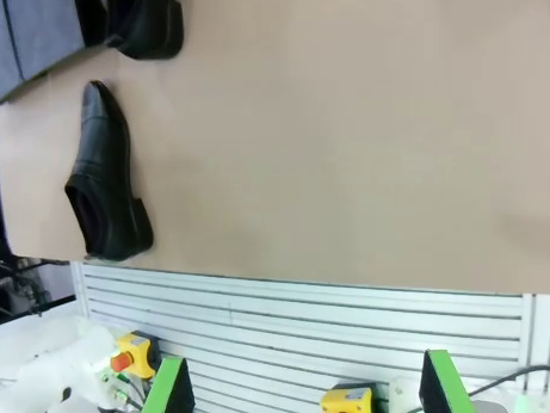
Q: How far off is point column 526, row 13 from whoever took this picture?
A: About 31.8 cm.
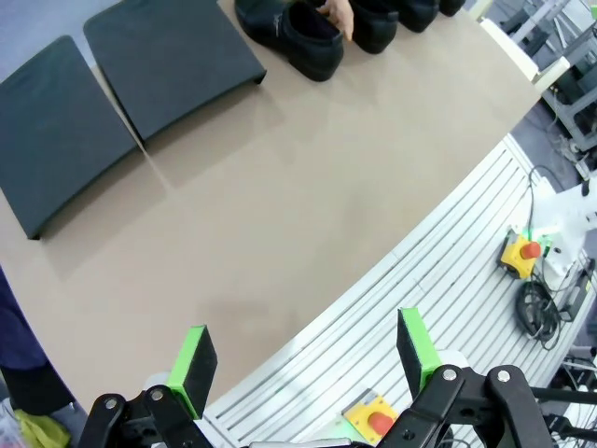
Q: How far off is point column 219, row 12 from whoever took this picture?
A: About 46.2 cm.
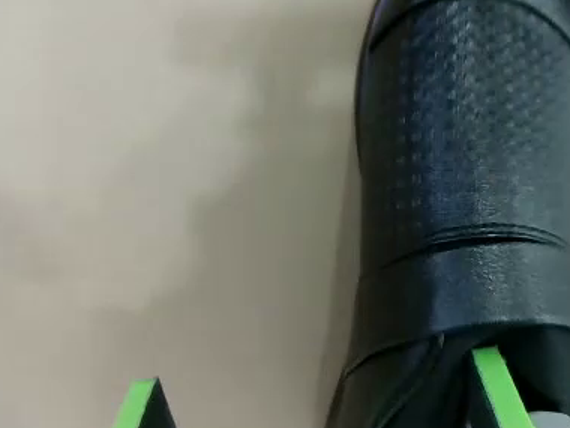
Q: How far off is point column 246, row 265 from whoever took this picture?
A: About 20.5 cm.
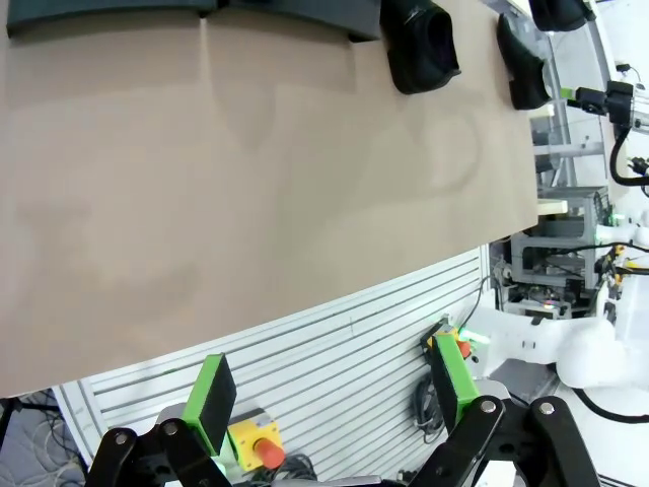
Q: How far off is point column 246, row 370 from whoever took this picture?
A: About 56.9 cm.
